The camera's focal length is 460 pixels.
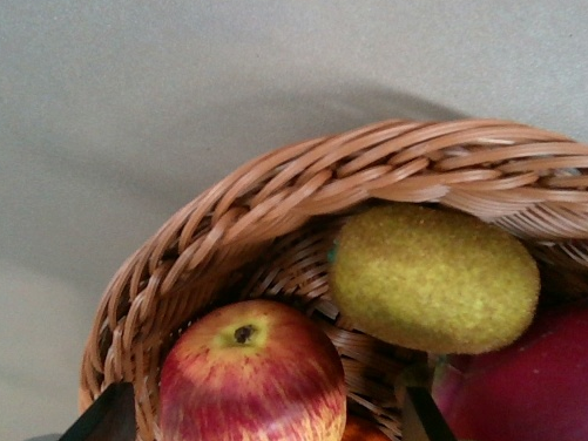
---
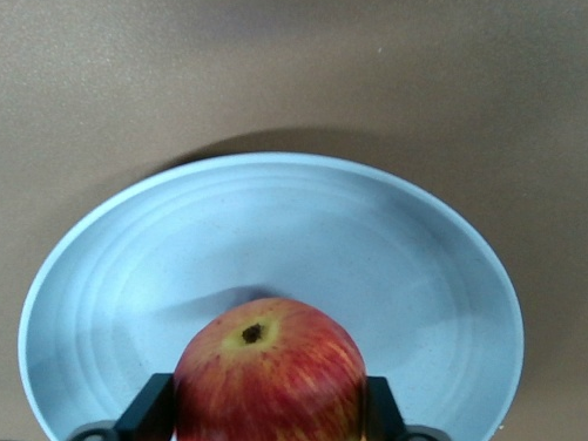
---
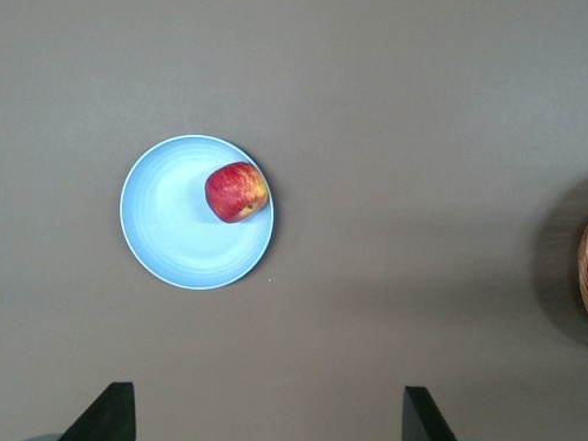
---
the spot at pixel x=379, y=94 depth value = 58 cm
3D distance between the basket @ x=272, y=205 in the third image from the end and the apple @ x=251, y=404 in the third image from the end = 6 cm
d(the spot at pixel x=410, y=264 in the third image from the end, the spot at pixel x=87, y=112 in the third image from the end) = 14 cm
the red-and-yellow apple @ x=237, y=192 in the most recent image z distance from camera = 53 cm
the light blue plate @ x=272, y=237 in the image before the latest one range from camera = 17 cm
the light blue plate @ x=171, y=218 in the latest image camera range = 60 cm
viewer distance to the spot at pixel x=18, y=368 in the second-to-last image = 20 cm
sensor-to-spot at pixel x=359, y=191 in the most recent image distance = 59 cm
